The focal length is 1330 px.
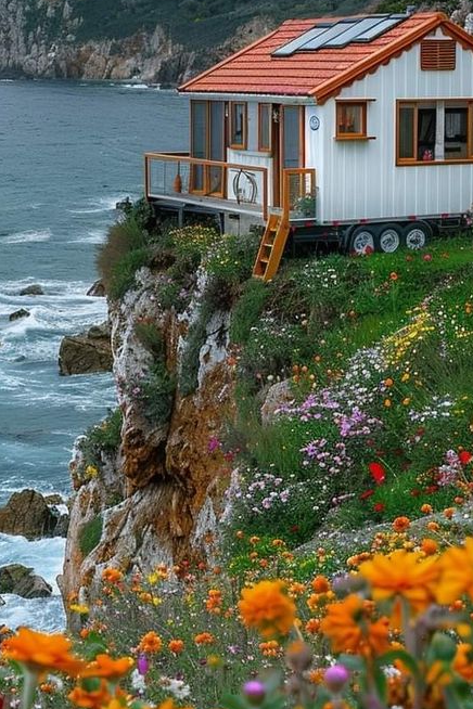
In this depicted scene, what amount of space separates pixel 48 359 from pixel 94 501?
22984 millimetres

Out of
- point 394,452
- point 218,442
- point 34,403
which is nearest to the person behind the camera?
point 394,452

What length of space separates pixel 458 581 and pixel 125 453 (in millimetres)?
18301

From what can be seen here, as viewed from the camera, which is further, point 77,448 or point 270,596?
point 77,448

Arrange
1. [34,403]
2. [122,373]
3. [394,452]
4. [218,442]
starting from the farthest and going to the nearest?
[34,403] > [122,373] > [218,442] > [394,452]

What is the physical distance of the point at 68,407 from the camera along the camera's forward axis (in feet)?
129

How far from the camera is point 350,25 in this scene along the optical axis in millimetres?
24486

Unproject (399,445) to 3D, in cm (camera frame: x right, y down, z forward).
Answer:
(171, 95, 1403)

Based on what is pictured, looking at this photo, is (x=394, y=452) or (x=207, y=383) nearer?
(x=394, y=452)

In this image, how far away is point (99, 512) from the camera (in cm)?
2162

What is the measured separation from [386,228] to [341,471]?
26.3ft

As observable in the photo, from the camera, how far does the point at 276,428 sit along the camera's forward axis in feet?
50.0

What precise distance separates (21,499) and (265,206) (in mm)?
12614

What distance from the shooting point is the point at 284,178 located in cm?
2003

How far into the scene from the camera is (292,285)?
61.7ft

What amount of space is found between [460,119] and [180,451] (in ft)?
26.1

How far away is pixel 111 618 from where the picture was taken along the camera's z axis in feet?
30.9

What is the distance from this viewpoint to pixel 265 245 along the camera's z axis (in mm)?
19846

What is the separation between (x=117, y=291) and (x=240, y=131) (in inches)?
151

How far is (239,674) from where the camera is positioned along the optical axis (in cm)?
638

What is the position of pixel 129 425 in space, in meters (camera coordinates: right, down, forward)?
(-1.61, 1.07, 20.06)

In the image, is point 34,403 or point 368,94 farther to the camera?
point 34,403

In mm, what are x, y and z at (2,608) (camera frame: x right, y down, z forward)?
(-4507, 4905, 25630)
